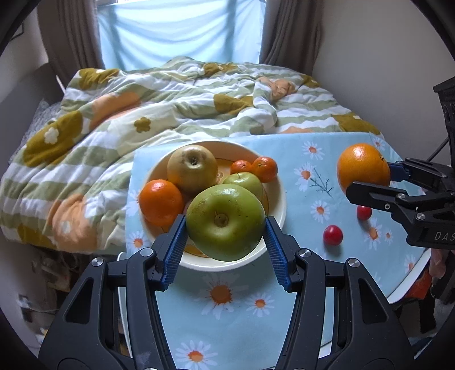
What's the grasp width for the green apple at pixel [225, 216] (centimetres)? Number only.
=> 4.7
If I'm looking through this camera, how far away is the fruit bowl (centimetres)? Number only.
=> 28.9
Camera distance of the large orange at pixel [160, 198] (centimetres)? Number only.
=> 19.0
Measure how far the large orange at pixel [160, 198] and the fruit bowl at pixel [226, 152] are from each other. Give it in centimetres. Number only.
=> 14.1
